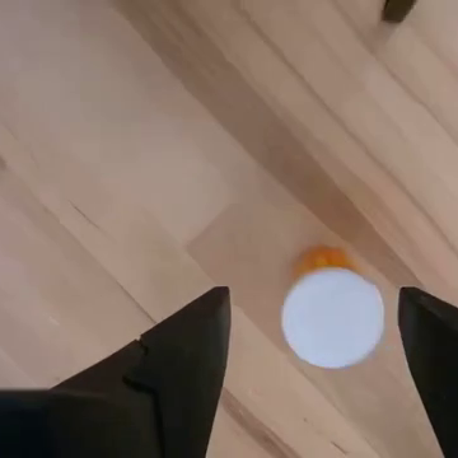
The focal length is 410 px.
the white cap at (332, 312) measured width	4.4 cm
